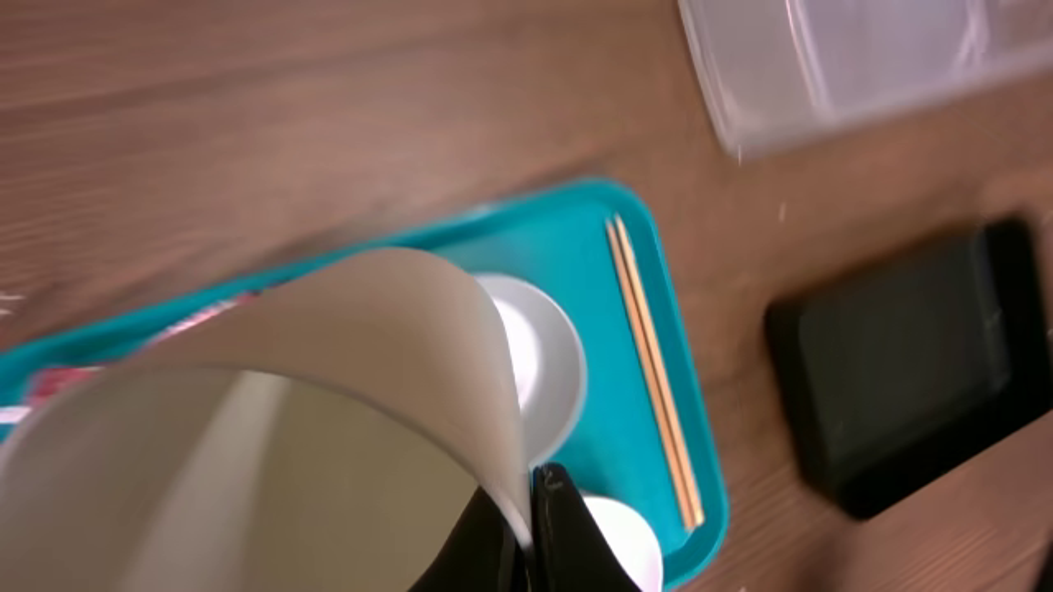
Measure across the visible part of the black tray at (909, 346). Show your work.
Actual size ≈ 18.5 cm
Opposite edges: (880, 264), (959, 462)
Size in the image = √((959 - 880)² + (462 - 264)²) = 213 px
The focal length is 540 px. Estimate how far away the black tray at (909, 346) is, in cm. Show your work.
Depth = focal length × actual size / size in the image = 540 × 18.5 / 213 = 46.9 cm
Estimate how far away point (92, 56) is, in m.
0.29
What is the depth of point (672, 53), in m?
0.39
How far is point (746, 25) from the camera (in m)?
0.41
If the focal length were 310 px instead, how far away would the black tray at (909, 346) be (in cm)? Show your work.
Depth = focal length × actual size / size in the image = 310 × 18.5 / 213 = 26.9 cm
